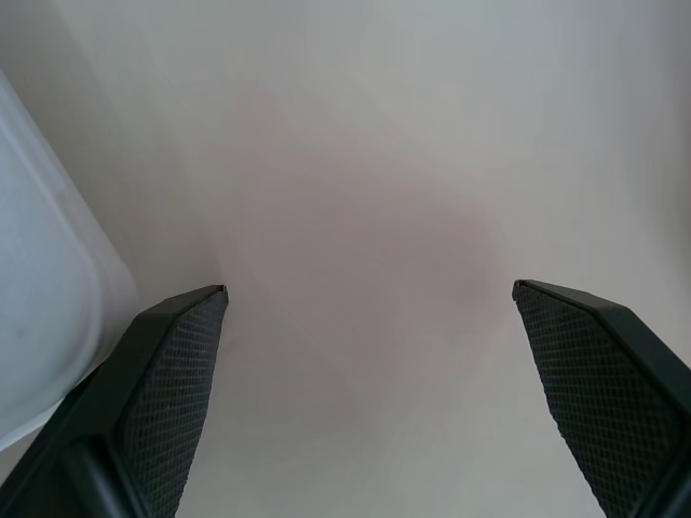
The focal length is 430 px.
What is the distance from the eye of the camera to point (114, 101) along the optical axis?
0.093 m

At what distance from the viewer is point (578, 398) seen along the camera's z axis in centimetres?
7.6

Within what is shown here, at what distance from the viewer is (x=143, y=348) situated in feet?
0.212

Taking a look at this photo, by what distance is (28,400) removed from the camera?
2.84 inches

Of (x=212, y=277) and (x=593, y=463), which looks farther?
(x=212, y=277)

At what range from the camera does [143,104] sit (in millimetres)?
95

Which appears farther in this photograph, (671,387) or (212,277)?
(212,277)

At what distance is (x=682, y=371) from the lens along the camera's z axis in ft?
0.198

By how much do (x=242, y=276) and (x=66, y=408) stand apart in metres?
0.047

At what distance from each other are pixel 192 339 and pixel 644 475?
75mm

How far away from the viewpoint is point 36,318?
0.073 meters

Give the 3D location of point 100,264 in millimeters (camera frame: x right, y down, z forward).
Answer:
(-45, 1, 80)

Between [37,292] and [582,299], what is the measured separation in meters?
0.097

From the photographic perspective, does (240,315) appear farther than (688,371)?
Yes

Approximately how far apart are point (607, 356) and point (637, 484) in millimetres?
18

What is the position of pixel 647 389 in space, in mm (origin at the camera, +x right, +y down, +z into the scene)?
(44, 19, 60)

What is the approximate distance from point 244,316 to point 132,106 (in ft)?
0.176

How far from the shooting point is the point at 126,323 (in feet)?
0.260

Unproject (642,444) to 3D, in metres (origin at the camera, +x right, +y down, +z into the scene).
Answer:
(0.044, 0.027, 0.061)

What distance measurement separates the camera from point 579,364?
0.076 metres

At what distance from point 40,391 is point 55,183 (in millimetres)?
38
